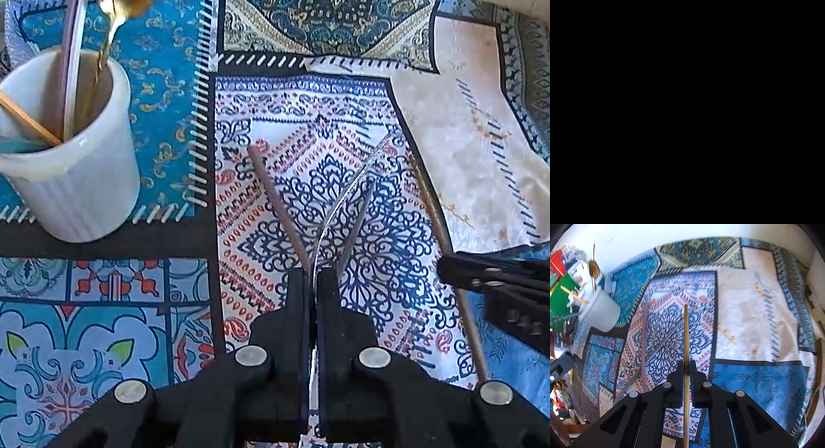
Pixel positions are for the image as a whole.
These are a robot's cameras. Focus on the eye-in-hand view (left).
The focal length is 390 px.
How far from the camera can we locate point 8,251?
225mm

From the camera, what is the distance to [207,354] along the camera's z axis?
0.219m

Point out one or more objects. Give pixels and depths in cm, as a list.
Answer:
- thin metal utensil [326, 224]: 27.1 cm
- patterned cloth [112, 332]: 21.5 cm
- reddish-brown chopstick [273, 198]: 27.4 cm

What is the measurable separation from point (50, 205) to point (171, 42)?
0.226 m

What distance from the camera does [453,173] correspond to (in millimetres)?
308

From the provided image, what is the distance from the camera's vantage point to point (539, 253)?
0.284 meters

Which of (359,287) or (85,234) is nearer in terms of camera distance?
(85,234)

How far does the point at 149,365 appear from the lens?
0.694ft

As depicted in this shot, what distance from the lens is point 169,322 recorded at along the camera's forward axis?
0.226m

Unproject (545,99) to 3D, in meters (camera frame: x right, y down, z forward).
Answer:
(0.331, -0.147, 0.375)

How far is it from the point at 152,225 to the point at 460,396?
0.222 m

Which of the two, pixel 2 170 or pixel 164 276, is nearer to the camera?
pixel 2 170

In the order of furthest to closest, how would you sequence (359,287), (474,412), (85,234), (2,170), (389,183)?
(389,183) → (359,287) → (85,234) → (2,170) → (474,412)

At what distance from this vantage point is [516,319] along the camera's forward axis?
13.3cm

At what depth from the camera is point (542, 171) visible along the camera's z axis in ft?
1.065

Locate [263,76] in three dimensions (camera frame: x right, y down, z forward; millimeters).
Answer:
(-12, -134, 337)

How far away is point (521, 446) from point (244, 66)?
349mm

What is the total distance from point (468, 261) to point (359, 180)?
0.113 metres
